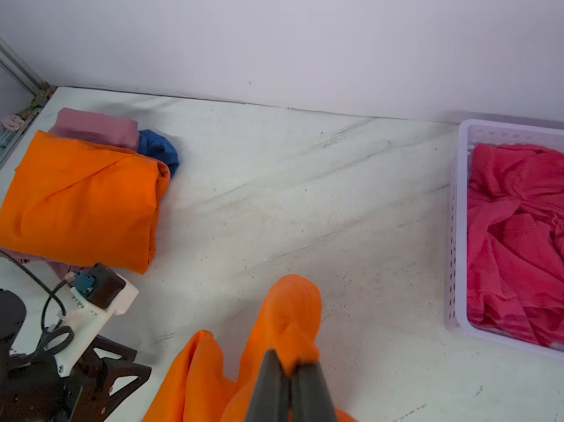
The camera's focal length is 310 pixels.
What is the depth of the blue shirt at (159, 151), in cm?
55.7
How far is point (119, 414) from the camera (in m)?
0.38
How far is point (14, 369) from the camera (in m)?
0.27
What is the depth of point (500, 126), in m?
0.40
